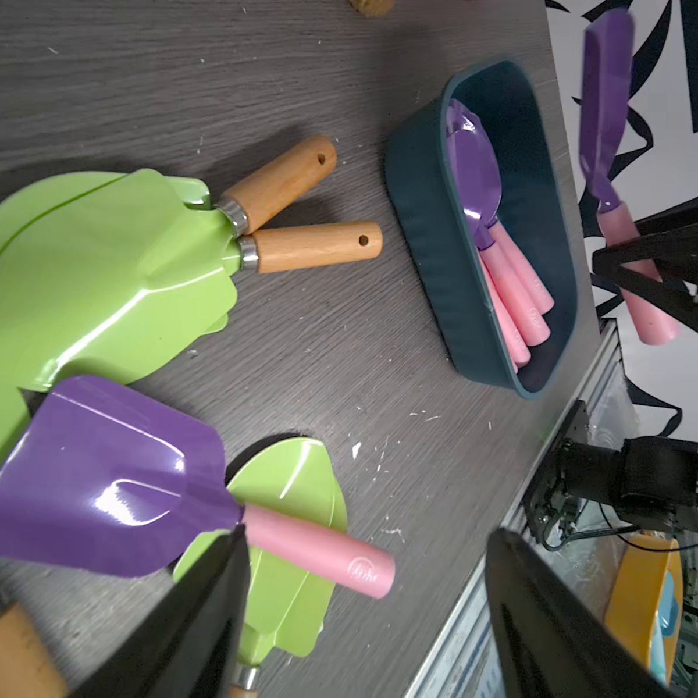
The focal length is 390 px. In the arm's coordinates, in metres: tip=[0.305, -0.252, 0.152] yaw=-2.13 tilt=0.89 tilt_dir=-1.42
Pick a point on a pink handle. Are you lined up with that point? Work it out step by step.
Pink handle: pixel (318, 548)
Spot straight below the gripper: (182, 460)
Gap right in the image ≈ 0.065 m
Gap up in the image ≈ -0.051 m
Image right, in the arm's axes = (cos(yaw), sin(yaw)) = (cos(-2.13), sin(-2.13)) = (-0.531, -0.848)
Image up, in the arm's axes = (-sin(yaw), cos(yaw)) = (0.848, -0.531)
Move = gap right × image right + gap up × image up = 0.065 × (-0.531, -0.848) + (-0.051) × (0.848, -0.531) = (-0.078, -0.028) m
Goal = tip + move = (0.305, -0.252) + (-0.078, -0.028) = (0.227, -0.280) m
Distance to move = √((-0.078)² + (-0.028)²) = 0.083 m
Lined up (within 0.02 m)? 0.083 ≥ 0.02, so no
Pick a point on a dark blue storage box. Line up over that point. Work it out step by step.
Dark blue storage box: pixel (420, 242)
Spot straight below the gripper: (182, 460)
Gap right in the image ≈ 0.159 m
Gap up in the image ≈ 0.124 m
Image right, in the arm's axes = (cos(yaw), sin(yaw)) = (cos(-2.13), sin(-2.13)) = (-0.531, -0.848)
Image up, in the arm's axes = (-sin(yaw), cos(yaw)) = (0.848, -0.531)
Move = gap right × image right + gap up × image up = 0.159 × (-0.531, -0.848) + 0.124 × (0.848, -0.531) = (0.021, -0.201) m
Goal = tip + move = (0.305, -0.252) + (0.021, -0.201) = (0.326, -0.453) m
Distance to move = √(0.021² + (-0.201)²) = 0.202 m
Lined up before moving (within 0.02 m)? 0.202 ≥ 0.02, so no
